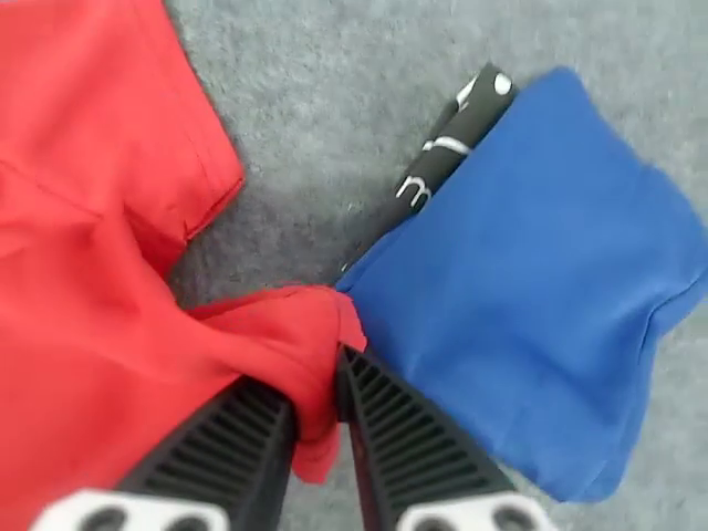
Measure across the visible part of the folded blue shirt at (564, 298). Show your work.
Actual size ≈ 13.3 cm
Endpoints: (444, 184), (649, 380)
Apparent size = √((649 − 444)² + (380 − 184)²) = 284 px
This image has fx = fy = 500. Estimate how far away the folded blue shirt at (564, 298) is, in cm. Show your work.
Depth = focal length × actual size / apparent size = 500 × 13.3 / 284 = 23.4 cm
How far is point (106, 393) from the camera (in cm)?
16.5
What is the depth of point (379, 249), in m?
0.215
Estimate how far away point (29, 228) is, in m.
0.174
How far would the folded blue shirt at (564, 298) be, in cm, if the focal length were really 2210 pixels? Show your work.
Depth = focal length × actual size / apparent size = 2210 × 13.3 / 284 = 103.5 cm
